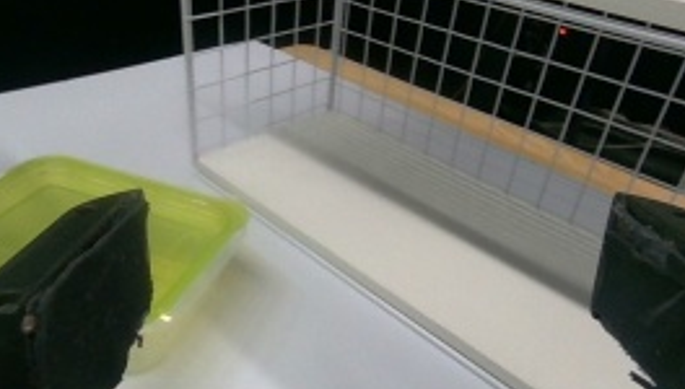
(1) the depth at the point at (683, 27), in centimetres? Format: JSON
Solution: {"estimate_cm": 18.9}
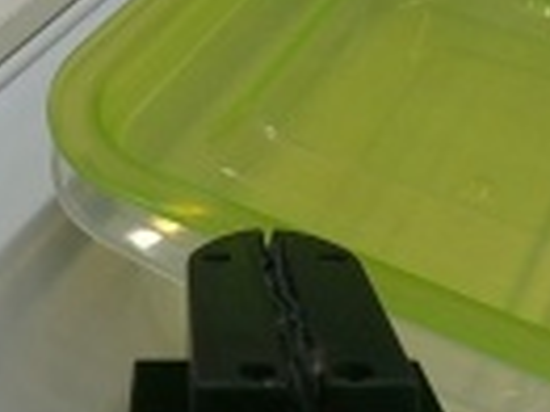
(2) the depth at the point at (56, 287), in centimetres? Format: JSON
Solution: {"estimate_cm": 16.5}
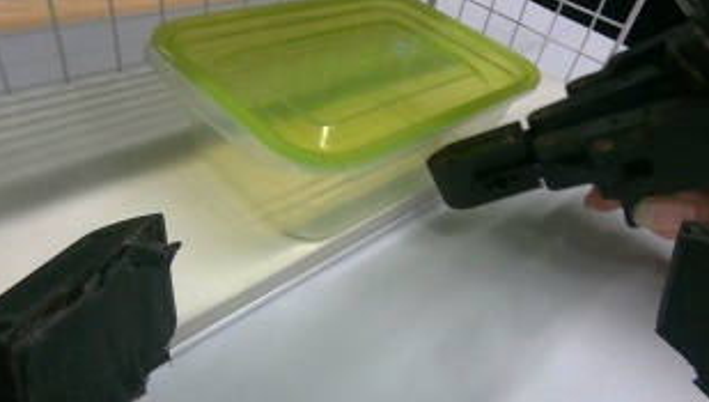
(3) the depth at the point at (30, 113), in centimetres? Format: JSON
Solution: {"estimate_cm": 22.3}
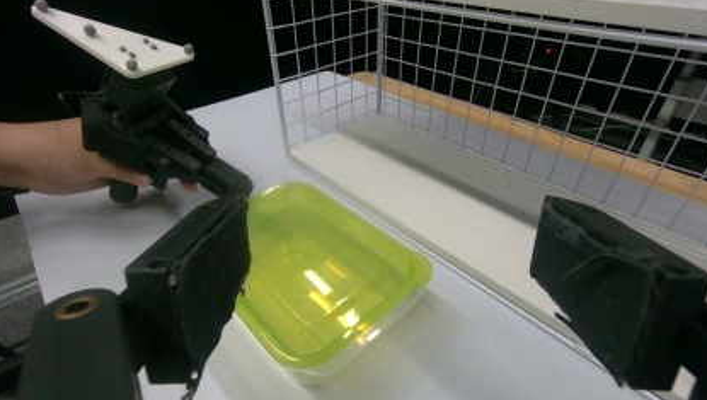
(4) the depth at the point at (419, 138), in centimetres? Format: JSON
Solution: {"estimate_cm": 44.7}
